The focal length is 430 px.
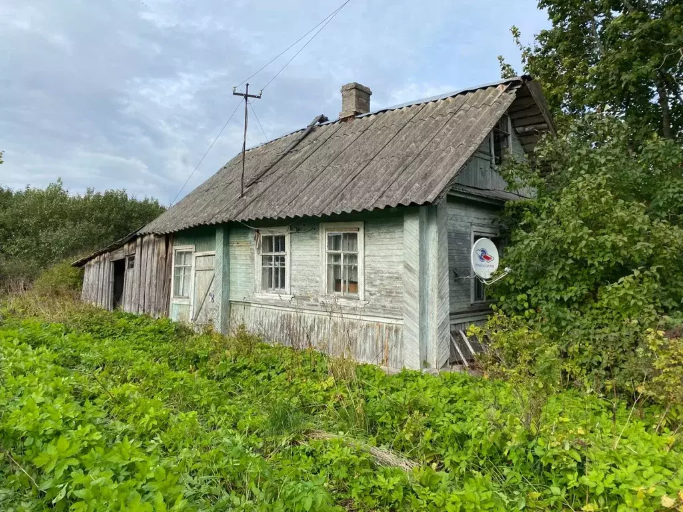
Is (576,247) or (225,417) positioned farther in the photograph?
(576,247)

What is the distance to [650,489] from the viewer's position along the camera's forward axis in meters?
2.71

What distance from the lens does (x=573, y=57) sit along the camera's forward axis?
1462 cm

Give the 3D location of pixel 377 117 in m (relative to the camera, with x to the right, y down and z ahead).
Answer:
(0.86, -3.35, 10.40)

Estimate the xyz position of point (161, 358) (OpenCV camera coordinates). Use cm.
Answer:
(-286, 163, 684)

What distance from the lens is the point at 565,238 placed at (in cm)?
587

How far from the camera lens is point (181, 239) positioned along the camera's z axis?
11883 millimetres

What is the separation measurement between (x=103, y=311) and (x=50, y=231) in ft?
51.3

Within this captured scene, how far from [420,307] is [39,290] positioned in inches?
653

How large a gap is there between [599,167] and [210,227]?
27.6ft

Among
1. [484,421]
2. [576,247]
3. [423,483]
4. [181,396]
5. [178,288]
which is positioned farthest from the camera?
[178,288]

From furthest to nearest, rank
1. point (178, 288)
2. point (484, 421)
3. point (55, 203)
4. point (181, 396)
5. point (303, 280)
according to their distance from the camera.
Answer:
point (55, 203)
point (178, 288)
point (303, 280)
point (181, 396)
point (484, 421)

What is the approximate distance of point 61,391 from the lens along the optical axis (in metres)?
4.26

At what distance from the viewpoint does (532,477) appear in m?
3.36

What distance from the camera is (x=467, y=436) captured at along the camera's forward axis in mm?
3865

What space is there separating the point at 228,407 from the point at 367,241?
3.66 metres

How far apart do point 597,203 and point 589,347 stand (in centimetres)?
210

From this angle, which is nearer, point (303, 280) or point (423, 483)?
point (423, 483)

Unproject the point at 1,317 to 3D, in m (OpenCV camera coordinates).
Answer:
(-8.11, 1.47, 10.23)

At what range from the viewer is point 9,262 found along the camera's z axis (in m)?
21.1

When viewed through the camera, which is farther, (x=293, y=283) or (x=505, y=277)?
(x=293, y=283)

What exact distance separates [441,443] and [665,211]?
220 inches

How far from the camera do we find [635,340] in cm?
507
